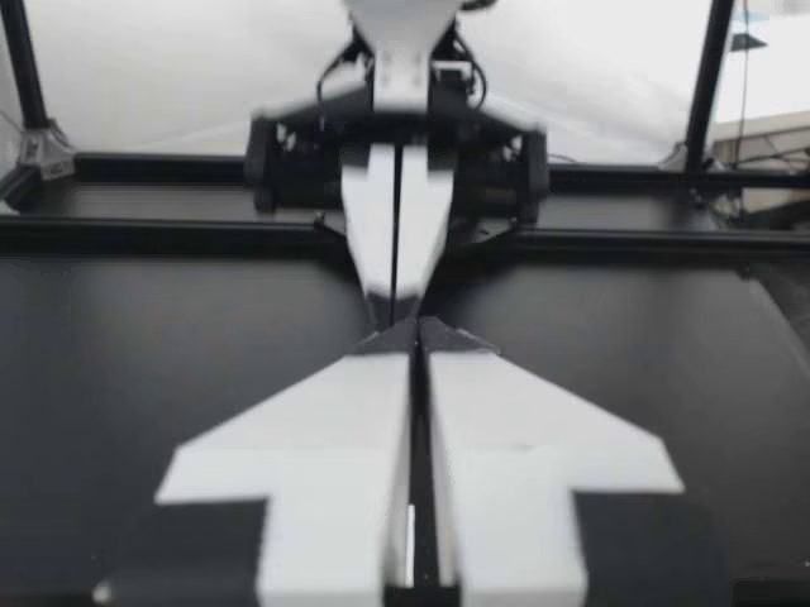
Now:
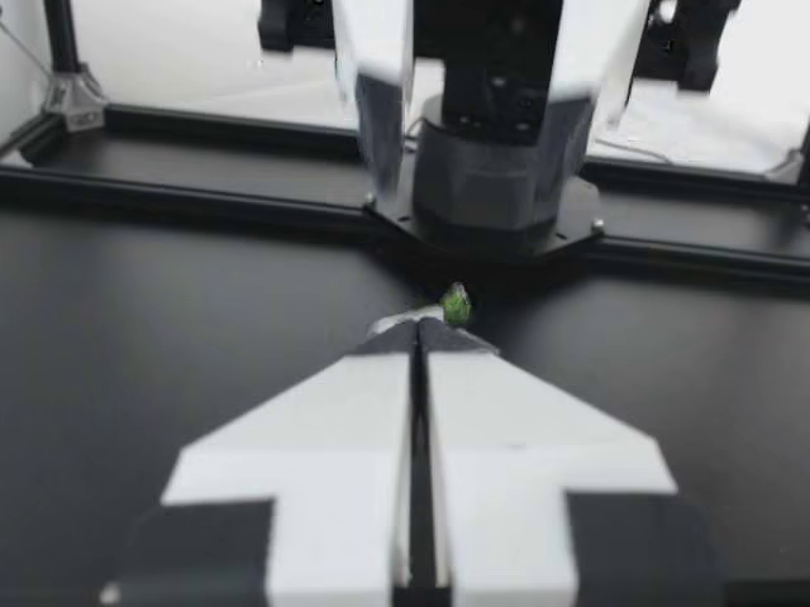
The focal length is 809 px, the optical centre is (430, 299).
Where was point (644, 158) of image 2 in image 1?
[552, 161]
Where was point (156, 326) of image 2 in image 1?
[148, 337]
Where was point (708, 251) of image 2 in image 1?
[608, 233]
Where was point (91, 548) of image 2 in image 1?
[123, 507]
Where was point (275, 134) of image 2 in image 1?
[229, 167]
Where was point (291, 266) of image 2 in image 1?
[257, 278]
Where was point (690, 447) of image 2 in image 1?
[596, 388]
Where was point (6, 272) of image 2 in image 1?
[12, 305]
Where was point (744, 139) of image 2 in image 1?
[639, 137]
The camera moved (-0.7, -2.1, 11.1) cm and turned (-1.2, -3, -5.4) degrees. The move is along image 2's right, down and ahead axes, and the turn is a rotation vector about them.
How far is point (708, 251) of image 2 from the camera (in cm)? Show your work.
Same point in image 1: (608, 233)
Lens distortion: small
With the camera's turn undone = (608, 233) rotated by (1.2, 3, 5.4) degrees = (660, 234)
Disparity in x = 660 - 708 = -48 px
Pixels from centre = 660 - 430 = 230 px
Depth = (focal length × move right - pixels from centre × move ahead) / disparity = (809 × (-0.7) - 230 × 11.1) / (-48) = (-566.3 - 2553) / (-48) = -3119.3 / (-48) = 65.0 cm
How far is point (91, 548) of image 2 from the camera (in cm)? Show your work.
Same point in image 1: (123, 507)
Lens distortion: small
With the camera's turn undone = (123, 507) rotated by (1.2, 3, 5.4) degrees = (155, 458)
Disparity in y = 458 - 548 = -90 px
Pixels from centre = 458 - 299 = 159 px
Depth = (focal length × move down - pixels from centre × move ahead) / disparity = (809 × (-2.1) - 159 × 11.1) / (-90) = (-1698.9 - 1764.9) / (-90) = -3463.8 / (-90) = 38.5 cm
